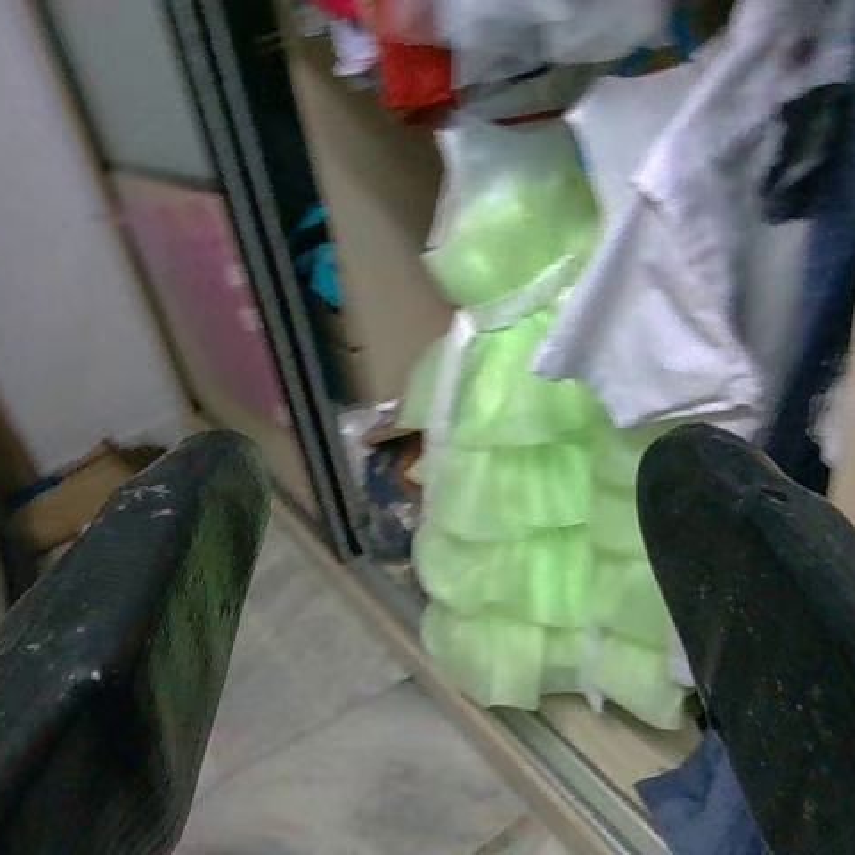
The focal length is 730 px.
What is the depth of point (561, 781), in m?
0.83
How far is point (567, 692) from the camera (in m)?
0.82
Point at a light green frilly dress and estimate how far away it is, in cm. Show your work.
Pixel: (529, 556)
Opposite edges: (489, 126), (556, 692)
Size in the image = √((556 − 489)² + (692 − 126)²) = 570 px
Physical size ≈ 60.1 cm
Distance = focal length × physical size / size in the image = 730 × 60.1 / 570 = 77.0 cm
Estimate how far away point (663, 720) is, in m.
0.72
